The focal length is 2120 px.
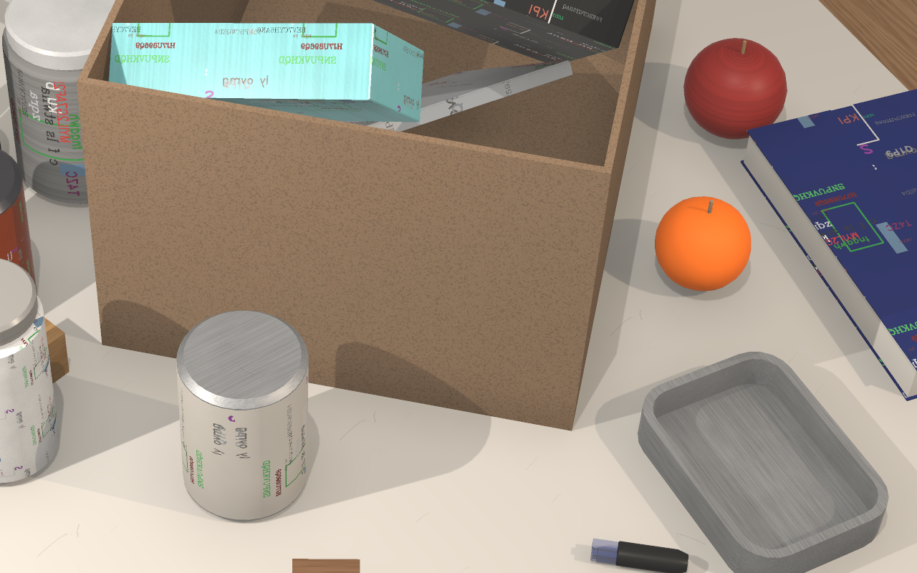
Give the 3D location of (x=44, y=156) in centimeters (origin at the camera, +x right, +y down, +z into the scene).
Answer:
(-27.0, -8.5, 138.5)

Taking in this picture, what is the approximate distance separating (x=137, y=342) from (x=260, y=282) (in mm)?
110

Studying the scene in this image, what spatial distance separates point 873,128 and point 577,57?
23.8cm

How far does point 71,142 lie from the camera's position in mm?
1371

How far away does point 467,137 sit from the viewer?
4.861 feet

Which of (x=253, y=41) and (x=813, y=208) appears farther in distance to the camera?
(x=813, y=208)

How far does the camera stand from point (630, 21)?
1577 millimetres

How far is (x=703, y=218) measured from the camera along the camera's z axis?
53.64 inches

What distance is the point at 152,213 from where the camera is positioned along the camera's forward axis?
124.1 cm

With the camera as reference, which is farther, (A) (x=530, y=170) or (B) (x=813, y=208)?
(B) (x=813, y=208)

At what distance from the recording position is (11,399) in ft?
3.937

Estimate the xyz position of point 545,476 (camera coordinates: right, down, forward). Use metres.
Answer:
(0.053, 0.115, 1.284)

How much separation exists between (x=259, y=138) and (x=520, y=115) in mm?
358

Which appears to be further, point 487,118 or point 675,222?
point 487,118

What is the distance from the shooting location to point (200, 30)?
1.193 m

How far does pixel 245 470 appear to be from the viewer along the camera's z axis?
120.9 centimetres

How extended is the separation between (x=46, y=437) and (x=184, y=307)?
11.7 cm
